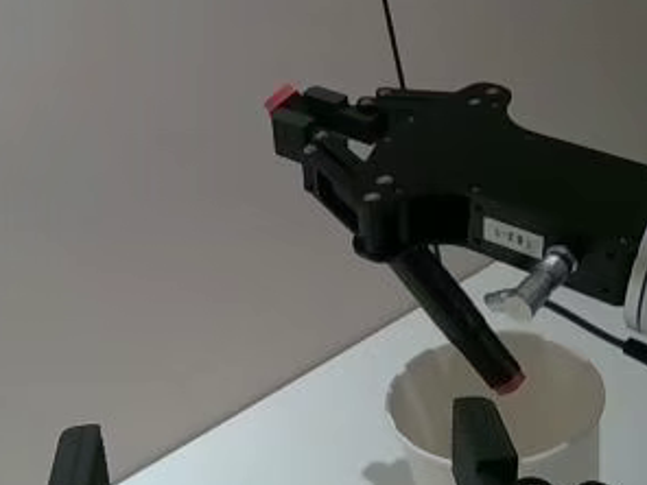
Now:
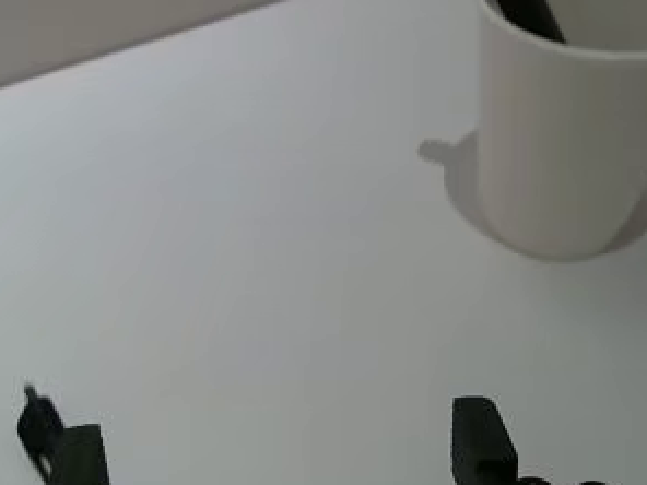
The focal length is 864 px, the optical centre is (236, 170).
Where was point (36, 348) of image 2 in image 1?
out of view
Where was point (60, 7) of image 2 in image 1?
[52, 404]
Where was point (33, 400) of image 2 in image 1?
out of view
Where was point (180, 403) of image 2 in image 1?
out of view
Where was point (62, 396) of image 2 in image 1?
out of view
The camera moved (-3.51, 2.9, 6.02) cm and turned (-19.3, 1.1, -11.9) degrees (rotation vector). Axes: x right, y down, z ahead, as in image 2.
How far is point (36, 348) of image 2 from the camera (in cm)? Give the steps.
Match in image 1: out of view, so can't triangulate
Depth ~ 38.5 cm
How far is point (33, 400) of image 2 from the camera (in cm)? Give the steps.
Match in image 1: out of view, so can't triangulate
Depth ~ 35.9 cm
